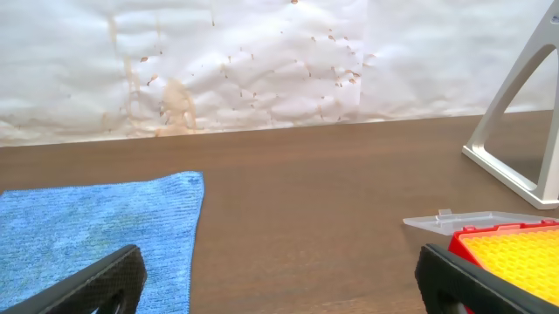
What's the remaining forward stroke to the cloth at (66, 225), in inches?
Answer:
About 7.7 in
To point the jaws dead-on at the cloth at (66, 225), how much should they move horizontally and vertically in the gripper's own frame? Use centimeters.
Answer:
Left by 27.8 cm, then down by 16.3 cm
